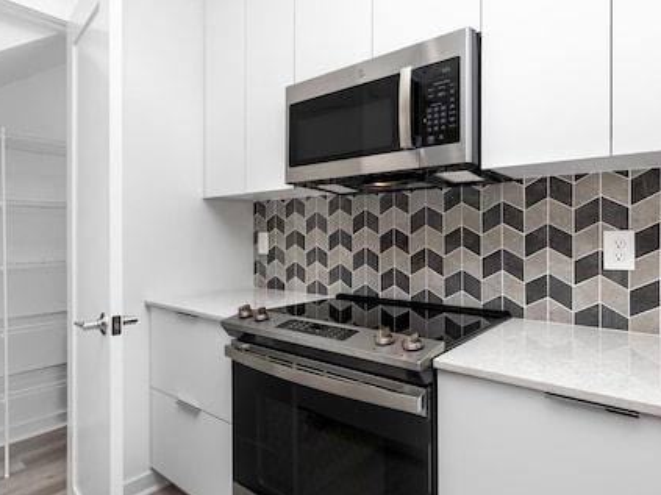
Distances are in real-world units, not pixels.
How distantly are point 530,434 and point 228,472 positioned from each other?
115 centimetres

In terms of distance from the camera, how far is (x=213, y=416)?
5.65ft

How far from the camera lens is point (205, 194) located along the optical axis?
2285mm

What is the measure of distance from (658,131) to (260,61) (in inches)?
58.5

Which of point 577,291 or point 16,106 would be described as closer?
point 577,291

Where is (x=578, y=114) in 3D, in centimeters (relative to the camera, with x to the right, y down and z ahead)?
(63, -34, 117)

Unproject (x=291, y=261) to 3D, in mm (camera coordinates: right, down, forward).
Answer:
(-200, 74, 2314)

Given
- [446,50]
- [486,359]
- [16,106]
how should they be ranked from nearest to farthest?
1. [486,359]
2. [446,50]
3. [16,106]

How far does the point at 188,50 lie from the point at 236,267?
111cm

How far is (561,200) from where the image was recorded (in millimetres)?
1498

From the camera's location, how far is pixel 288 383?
1.39m

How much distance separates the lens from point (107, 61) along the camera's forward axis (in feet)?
4.33

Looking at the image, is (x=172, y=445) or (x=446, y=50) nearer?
(x=446, y=50)

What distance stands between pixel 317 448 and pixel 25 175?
2444 mm

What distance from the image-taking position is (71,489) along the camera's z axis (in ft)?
5.58

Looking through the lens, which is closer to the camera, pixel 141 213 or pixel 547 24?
pixel 547 24

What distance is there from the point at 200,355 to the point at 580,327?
137cm

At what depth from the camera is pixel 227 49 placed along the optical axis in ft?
6.98

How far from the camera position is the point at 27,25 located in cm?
178

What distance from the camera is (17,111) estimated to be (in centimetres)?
264

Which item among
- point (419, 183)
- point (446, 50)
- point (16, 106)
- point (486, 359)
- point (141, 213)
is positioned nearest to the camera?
point (486, 359)

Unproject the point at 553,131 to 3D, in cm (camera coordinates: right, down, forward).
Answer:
(59, -30, 121)

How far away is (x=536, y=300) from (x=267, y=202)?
1.43 metres
